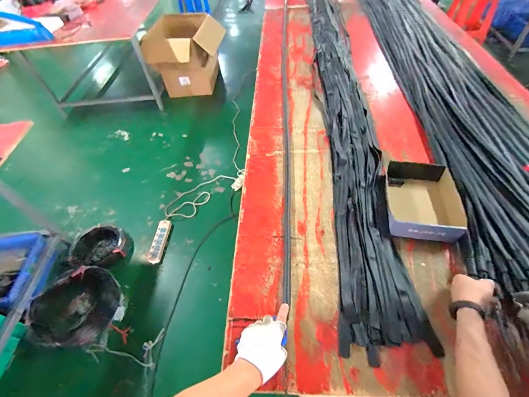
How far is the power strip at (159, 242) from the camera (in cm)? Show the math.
Endpoints: (167, 219), (152, 264)
Real span ≈ 30.4 cm
Apparent span = √((167 - 152)² + (264 - 219)²) = 47 px
Focal length ≈ 270 px
Depth = focal length × real span / apparent span = 270 × 30.4 / 47 = 174.6 cm
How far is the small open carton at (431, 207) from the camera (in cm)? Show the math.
Endpoints: (426, 163), (426, 240)
Real span ≈ 23.8 cm
Apparent span = 240 - 163 = 77 px
Depth = focal length × real span / apparent span = 270 × 23.8 / 77 = 83.5 cm
